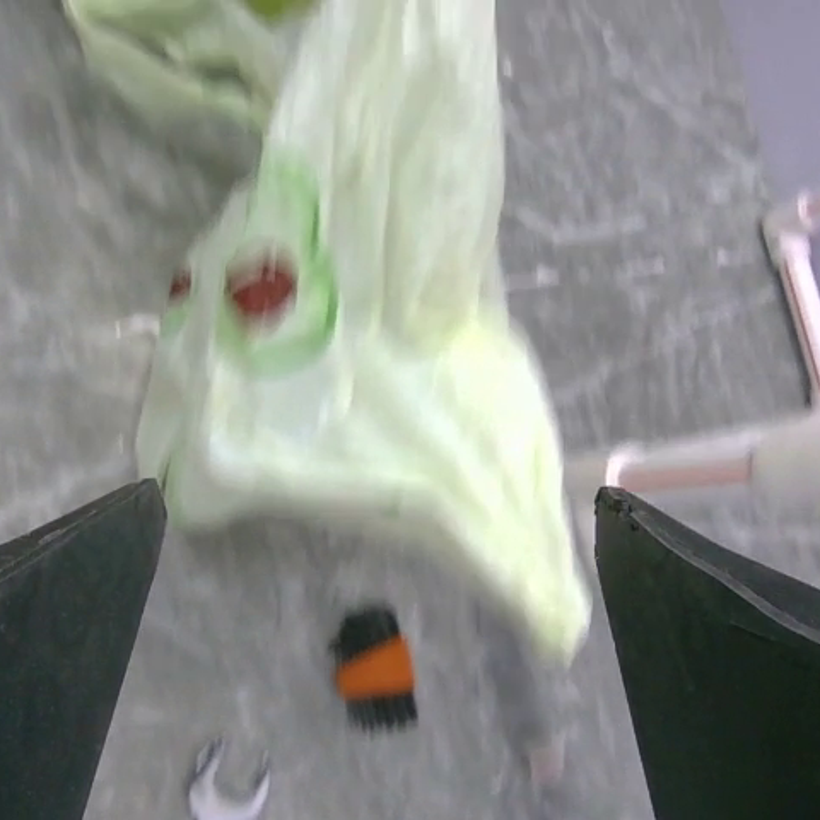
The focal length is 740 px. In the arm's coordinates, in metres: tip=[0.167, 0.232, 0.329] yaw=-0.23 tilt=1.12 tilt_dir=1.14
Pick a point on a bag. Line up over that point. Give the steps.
Bag: at (349, 409)
Going straight down, the gripper lands at: (193, 545)
Gap right in the image ≈ 0.012 m
Gap up in the image ≈ 0.031 m
Image right, in the arm's axes = (cos(yaw), sin(yaw)) = (cos(-0.23), sin(-0.23)) = (0.974, -0.228)
Image up, in the arm's axes = (-sin(yaw), cos(yaw)) = (0.228, 0.974)
Move = gap right · image right + gap up · image up = 0.012 · (0.974, -0.228) + 0.031 · (0.228, 0.974) = (0.019, 0.027) m
Target = tip + move = (0.167, 0.232) + (0.019, 0.027) = (0.186, 0.259) m
Distance to move = √(0.019² + 0.027²) = 0.033 m
Already lined up (within 0.02 m)? 0.033 ≥ 0.02, so no
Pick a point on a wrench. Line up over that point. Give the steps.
Wrench: at (204, 778)
Going straight down, the gripper lands at: (193, 545)
Gap right in the image ≈ 0.013 m
Gap up in the image ≈ -0.130 m
Image right, in the arm's axes = (cos(yaw), sin(yaw)) = (cos(-0.23), sin(-0.23)) = (0.974, -0.228)
Image up, in the arm's axes = (-sin(yaw), cos(yaw)) = (0.228, 0.974)
Move = gap right · image right + gap up · image up = 0.013 · (0.974, -0.228) + (-0.130) · (0.228, 0.974) = (-0.017, -0.130) m
Target = tip + move = (0.167, 0.232) + (-0.017, -0.130) = (0.150, 0.102) m
Distance to move = √((-0.017)² + (-0.130)²) = 0.131 m
Already lined up (within 0.02 m)? 0.131 ≥ 0.02, so no
